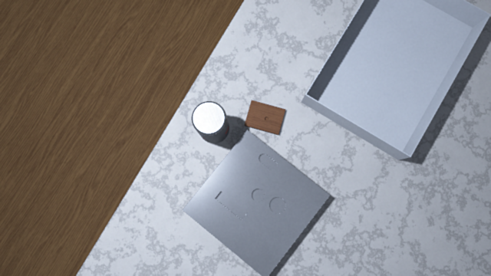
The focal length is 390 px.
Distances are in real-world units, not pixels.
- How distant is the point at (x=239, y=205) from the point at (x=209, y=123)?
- 189 millimeters
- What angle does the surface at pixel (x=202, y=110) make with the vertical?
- 89 degrees
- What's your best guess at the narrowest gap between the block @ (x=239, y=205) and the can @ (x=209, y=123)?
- 27 millimeters
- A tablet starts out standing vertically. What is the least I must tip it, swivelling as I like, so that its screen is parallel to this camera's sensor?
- 82 degrees
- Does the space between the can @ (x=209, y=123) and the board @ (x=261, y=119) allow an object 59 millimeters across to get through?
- No
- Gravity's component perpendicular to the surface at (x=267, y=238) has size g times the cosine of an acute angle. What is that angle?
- 0 degrees
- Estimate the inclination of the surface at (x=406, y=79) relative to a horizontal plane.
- 0 degrees
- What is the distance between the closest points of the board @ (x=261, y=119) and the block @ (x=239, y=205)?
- 11 millimeters
